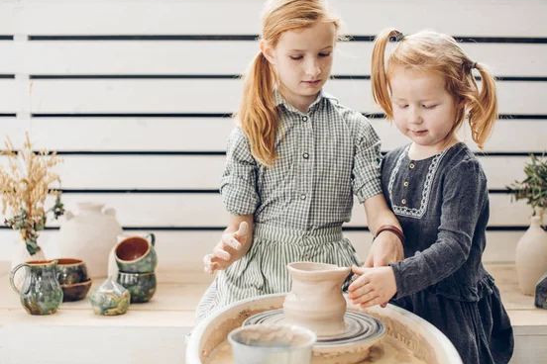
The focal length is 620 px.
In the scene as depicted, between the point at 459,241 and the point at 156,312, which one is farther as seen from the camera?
the point at 156,312

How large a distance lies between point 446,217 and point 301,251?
0.55 m

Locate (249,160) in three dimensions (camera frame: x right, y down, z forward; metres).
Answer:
(-0.09, -0.08, 2.18)

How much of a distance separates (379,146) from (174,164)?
4.30 ft

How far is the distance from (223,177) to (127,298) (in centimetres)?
66

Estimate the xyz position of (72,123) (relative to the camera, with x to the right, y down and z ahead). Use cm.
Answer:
(-104, -30, 319)

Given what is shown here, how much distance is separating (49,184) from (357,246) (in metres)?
1.60

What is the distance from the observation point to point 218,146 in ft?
10.4

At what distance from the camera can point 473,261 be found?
1887 millimetres

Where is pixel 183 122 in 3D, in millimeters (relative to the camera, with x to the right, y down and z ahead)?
(-460, -308, 3167)

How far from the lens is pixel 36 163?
287 cm

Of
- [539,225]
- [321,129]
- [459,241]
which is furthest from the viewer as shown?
[539,225]

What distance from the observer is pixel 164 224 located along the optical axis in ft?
10.6

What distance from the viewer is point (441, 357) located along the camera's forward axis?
1377 mm

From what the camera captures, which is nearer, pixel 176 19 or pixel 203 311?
pixel 203 311

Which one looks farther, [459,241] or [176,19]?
[176,19]

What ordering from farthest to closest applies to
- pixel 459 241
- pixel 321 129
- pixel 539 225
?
pixel 539 225 > pixel 321 129 > pixel 459 241

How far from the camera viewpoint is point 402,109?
185 centimetres

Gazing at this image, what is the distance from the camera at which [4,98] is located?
3214 mm

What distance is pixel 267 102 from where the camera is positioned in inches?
85.4

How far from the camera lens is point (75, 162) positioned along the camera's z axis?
321 cm

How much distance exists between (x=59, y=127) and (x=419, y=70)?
207 centimetres

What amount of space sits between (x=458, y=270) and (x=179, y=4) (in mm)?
1980
